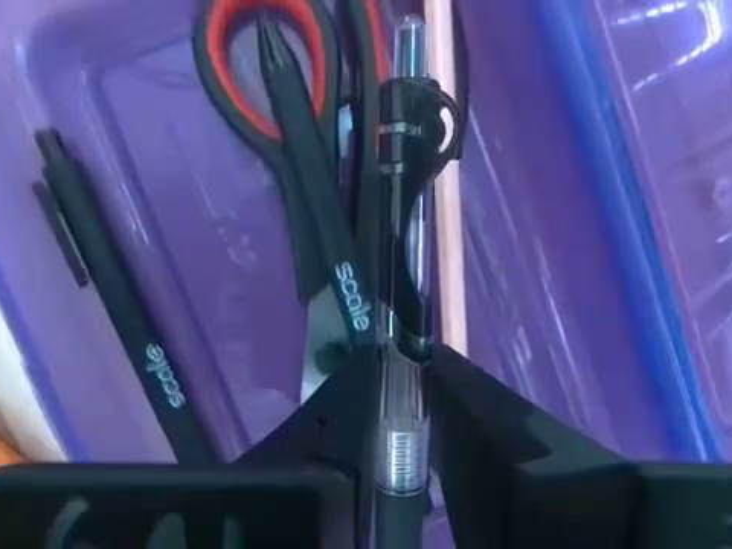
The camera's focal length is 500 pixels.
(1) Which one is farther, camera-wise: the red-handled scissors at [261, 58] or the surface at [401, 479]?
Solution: The red-handled scissors at [261, 58]
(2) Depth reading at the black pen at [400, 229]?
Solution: About 0.098 meters
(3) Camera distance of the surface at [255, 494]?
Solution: About 0.035 meters
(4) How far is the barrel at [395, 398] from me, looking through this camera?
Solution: About 0.099 meters
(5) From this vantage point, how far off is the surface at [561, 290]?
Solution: About 0.151 meters
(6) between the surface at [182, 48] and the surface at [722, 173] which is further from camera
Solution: The surface at [722, 173]
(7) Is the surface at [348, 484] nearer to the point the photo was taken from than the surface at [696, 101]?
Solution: Yes
